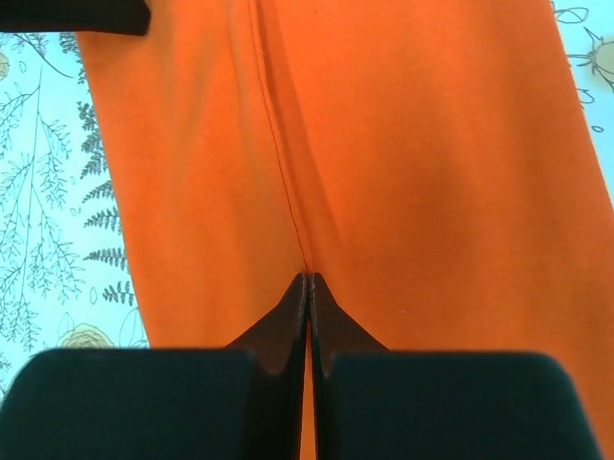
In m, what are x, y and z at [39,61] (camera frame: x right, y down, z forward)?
(-0.146, -0.092, 0.214)

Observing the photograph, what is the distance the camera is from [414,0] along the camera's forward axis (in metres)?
0.16

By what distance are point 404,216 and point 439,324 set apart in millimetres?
45

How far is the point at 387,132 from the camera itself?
6.31 inches

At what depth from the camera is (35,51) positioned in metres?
0.21

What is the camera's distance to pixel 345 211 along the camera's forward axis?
6.51 inches

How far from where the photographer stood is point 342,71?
0.17 meters

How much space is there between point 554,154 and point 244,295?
0.14m

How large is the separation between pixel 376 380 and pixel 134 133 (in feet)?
0.63

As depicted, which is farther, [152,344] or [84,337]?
[84,337]

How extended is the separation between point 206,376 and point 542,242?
0.15 m

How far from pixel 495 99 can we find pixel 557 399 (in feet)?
0.47

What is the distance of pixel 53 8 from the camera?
0.15 meters

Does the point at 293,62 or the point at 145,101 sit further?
the point at 145,101

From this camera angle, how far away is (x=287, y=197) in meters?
0.17

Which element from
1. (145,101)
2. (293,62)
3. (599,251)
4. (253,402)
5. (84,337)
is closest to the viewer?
(253,402)

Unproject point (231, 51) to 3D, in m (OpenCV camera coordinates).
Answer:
(-0.033, -0.079, 0.174)

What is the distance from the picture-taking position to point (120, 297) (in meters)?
0.20

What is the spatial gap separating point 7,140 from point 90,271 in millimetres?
91

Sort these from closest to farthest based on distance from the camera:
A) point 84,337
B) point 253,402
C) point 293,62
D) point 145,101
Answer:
point 253,402
point 293,62
point 145,101
point 84,337

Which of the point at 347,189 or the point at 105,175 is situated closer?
the point at 347,189

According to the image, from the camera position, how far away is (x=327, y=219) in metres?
0.17

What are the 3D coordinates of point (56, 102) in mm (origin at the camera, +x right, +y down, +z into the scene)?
(-135, -69, 212)
